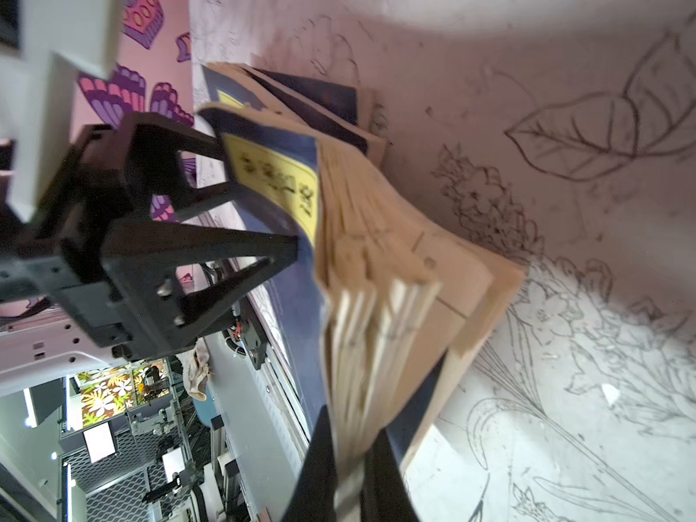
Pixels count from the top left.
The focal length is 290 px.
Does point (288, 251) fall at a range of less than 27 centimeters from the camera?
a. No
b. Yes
b

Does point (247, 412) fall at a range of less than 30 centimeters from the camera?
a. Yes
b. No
b

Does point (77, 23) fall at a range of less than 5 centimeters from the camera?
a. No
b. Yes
a

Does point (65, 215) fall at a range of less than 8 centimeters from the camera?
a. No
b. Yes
a

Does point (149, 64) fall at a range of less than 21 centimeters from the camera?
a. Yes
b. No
b

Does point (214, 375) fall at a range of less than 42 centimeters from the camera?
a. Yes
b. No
b

